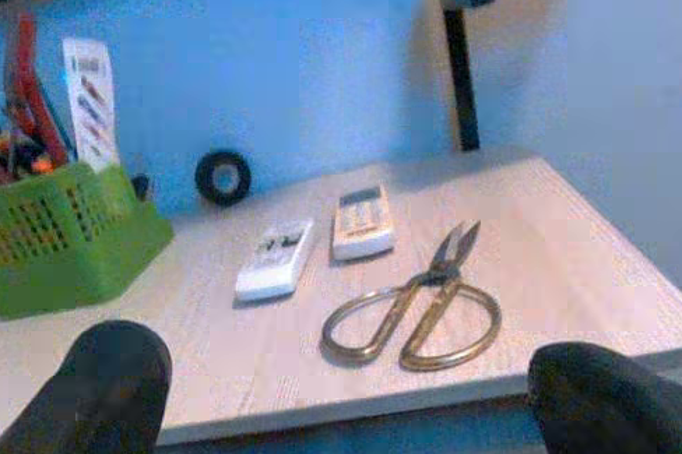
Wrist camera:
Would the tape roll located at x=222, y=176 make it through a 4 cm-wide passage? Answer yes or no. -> no
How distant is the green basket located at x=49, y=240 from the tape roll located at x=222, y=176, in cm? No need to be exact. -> roughly 25 cm
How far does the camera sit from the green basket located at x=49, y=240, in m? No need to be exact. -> roughly 0.49 m
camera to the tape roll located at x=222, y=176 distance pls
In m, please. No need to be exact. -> roughly 0.68 m
